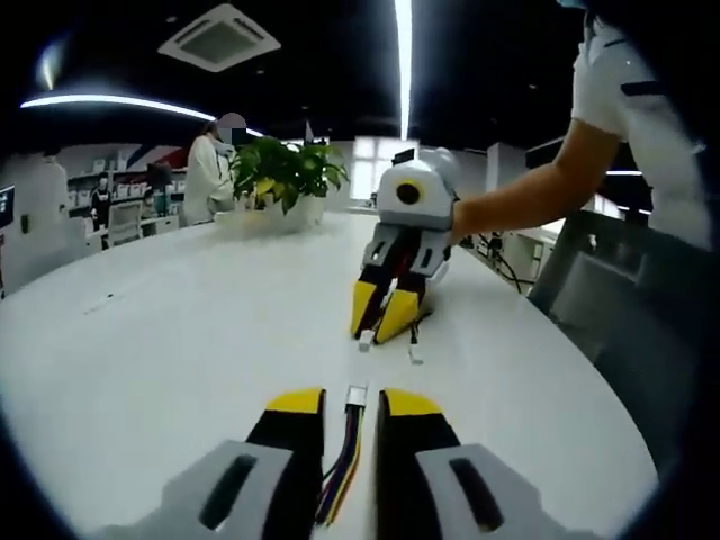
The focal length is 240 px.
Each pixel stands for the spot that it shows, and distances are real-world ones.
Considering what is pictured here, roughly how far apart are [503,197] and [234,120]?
168.2cm

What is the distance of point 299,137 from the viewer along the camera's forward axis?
507.6cm

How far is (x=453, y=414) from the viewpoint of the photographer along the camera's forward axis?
0.378 ft

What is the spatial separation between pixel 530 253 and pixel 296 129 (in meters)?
5.532

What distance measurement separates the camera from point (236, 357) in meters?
0.152

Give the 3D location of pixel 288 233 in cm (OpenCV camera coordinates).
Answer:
(-21.2, -14.0, 70.0)

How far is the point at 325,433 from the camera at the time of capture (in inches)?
4.03

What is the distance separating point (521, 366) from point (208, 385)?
0.234 m

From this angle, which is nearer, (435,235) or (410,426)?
(410,426)

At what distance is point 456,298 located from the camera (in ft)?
0.947

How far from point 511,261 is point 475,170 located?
3.088 meters

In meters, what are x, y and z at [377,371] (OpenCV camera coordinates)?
(0.014, 0.064, 0.154)

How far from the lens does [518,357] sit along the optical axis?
0.165 meters

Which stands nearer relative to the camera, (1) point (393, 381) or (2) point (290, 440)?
(2) point (290, 440)

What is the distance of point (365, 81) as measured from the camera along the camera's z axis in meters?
2.723

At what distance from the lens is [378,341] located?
0.186 metres

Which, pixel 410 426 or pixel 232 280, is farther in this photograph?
pixel 232 280

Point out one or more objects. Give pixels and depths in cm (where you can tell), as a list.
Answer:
- white table [169,338]: 15.5 cm
- potted plant [281,169]: 59.7 cm
- white connector [357,394]: 12.7 cm
- grey chair [608,304]
